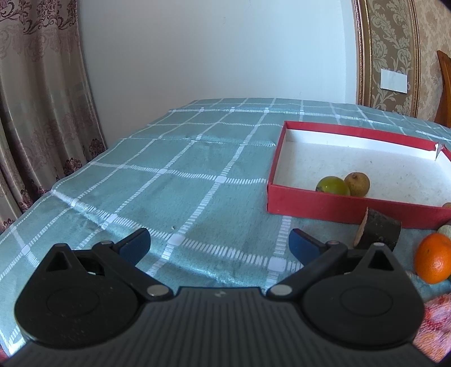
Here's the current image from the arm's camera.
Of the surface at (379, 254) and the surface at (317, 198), the surface at (379, 254) is higher.
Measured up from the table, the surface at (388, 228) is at 1.2 inches.
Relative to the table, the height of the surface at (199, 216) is 0.0 inches.
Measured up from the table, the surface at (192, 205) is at 0.0 inches.
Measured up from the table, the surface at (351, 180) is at 0.9 inches.
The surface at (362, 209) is 0.9 inches above the table.
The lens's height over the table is 5.5 inches.
